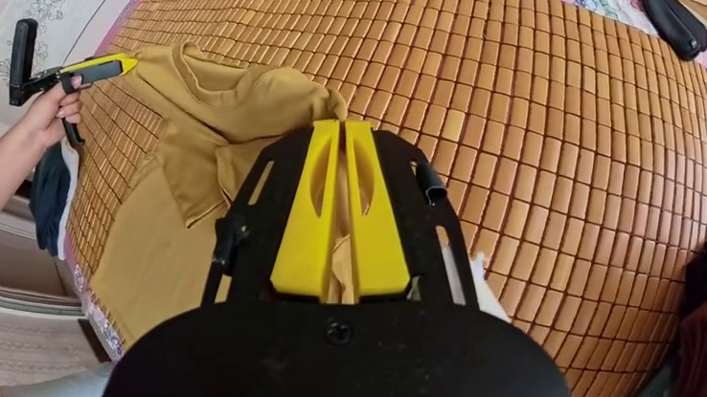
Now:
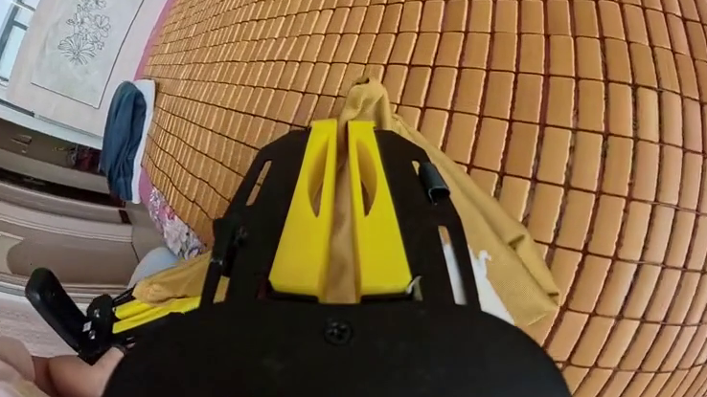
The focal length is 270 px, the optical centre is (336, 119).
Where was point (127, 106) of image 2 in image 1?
[54, 180]
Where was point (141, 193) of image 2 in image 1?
[66, 254]
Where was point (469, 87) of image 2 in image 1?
hidden
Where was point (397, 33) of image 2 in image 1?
hidden
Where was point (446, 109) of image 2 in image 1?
hidden
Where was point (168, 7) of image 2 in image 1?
[104, 47]
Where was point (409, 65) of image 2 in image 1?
hidden
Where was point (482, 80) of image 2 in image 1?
hidden
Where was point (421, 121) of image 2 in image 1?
hidden
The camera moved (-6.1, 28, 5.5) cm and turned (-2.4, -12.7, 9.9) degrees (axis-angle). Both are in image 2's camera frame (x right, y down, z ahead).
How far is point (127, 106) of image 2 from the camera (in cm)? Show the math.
Same point in image 1: (54, 180)
Lens distortion: too large to triangulate
Depth by eye ≈ 54.8 cm
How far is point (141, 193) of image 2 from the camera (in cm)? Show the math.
Same point in image 1: (66, 254)
Lens distortion: too large to triangulate
Depth by eye ≈ 57.2 cm
